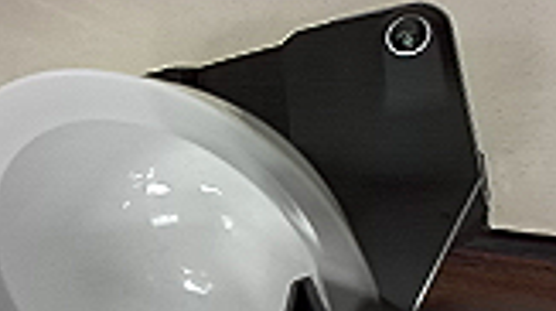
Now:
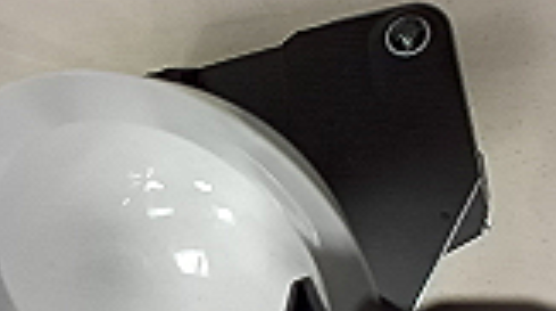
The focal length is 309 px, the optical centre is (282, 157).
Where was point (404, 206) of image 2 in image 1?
[404, 206]
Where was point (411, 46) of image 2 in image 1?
[411, 46]
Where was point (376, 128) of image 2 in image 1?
[376, 127]
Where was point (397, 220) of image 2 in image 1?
[397, 220]
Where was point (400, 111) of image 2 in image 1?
[400, 110]
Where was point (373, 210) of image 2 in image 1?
[373, 209]
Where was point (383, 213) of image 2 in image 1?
[383, 213]
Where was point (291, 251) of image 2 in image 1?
[292, 250]
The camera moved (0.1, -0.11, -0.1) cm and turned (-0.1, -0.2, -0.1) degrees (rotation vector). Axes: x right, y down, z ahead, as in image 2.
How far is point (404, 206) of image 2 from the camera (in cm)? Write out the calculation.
In image 1: (404, 206)
Lens distortion: small
With the camera's turn undone = (404, 206) rotated by (0.1, 0.2, 0.1) degrees = (405, 206)
Parallax in x = 405 - 404 = 1 px, too small to triangulate
Estimated depth: about 36.9 cm
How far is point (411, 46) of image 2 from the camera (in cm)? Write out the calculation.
In image 1: (411, 46)
Lens distortion: small
With the camera's turn undone = (411, 46) rotated by (0.1, 0.2, 0.1) degrees = (413, 45)
Parallax in x = 413 - 411 = 2 px, too small to triangulate
Estimated depth: about 38.6 cm
